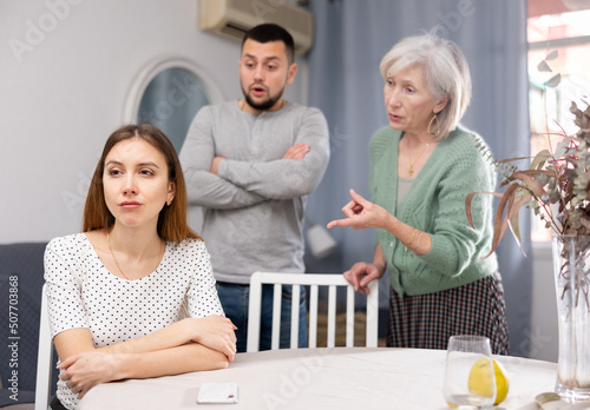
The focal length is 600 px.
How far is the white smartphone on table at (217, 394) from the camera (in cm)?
104.2
